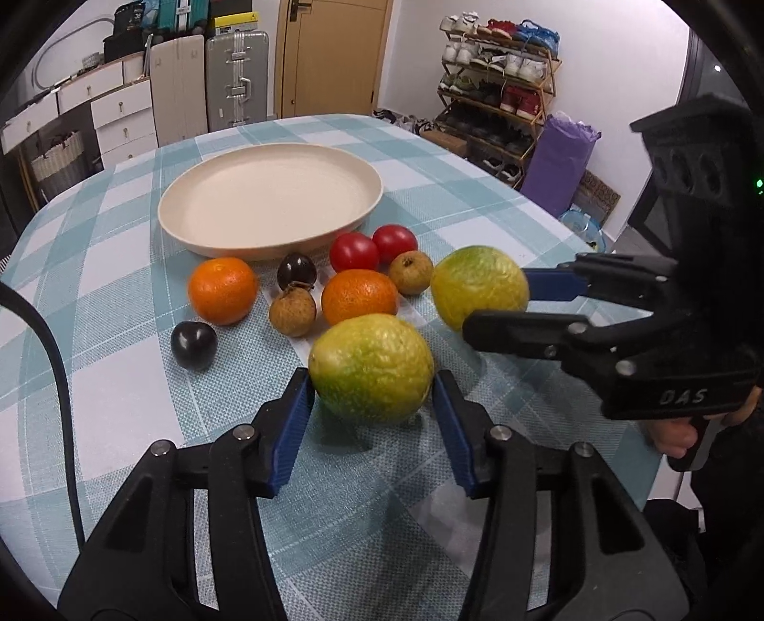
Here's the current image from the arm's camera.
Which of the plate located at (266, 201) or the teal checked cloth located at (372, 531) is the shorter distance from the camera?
the teal checked cloth
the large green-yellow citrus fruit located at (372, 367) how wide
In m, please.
around 0.049 m
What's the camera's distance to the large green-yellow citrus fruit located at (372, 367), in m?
around 0.101 m
